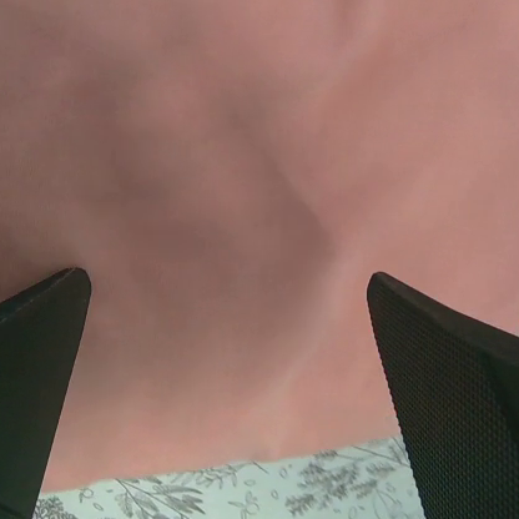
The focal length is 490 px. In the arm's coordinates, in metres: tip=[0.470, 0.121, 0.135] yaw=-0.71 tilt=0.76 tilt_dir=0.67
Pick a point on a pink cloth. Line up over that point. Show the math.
Pink cloth: pixel (233, 119)
Spot straight below the gripper: (214, 268)
Offset right in the image ≈ 0.006 m
Offset up in the image ≈ 0.050 m
Image right, in the arm's axes = (cos(yaw), sin(yaw)) = (cos(-0.71), sin(-0.71)) = (0.758, -0.652)
Image up, in the arm's axes = (-sin(yaw), cos(yaw)) = (0.652, 0.758)
Move = offset right × image right + offset up × image up = 0.006 × (0.758, -0.652) + 0.050 × (0.652, 0.758) = (0.037, 0.034) m
Goal = tip + move = (0.470, 0.121) + (0.037, 0.034) = (0.507, 0.155) m
Distance to move = √(0.037² + 0.034²) = 0.050 m
Lined up before the move (within 0.02 m)? 0.050 ≥ 0.02, so no
